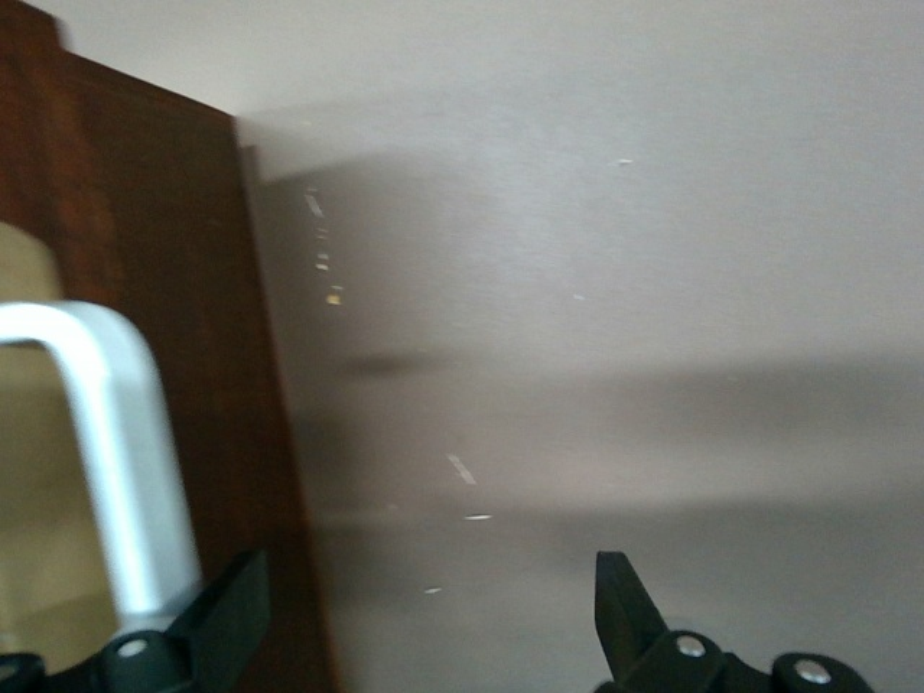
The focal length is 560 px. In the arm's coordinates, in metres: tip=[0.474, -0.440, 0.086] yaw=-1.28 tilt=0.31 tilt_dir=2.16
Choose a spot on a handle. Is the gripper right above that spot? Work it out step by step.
Handle: at (123, 446)
Spot straight below the gripper: (504, 453)
Error right in the picture ≈ -0.058 m
Error up in the picture ≈ 0.048 m
Picture right, in the arm's axes = (cos(yaw), sin(yaw)) = (cos(-1.28), sin(-1.28)) = (0.287, -0.958)
Picture up, in the arm's axes = (-sin(yaw), cos(yaw)) = (0.958, 0.287)
Move = error right * picture right + error up * picture up = -0.058 * (0.287, -0.958) + 0.048 * (0.958, 0.287) = (0.029, 0.069) m
New position = tip + move = (0.474, -0.440) + (0.029, 0.069) = (0.503, -0.371) m
Distance to move = sqrt(0.029^2 + 0.069^2) = 0.075 m
Lined up (within 0.02 m)? 0.075 >= 0.02, so no
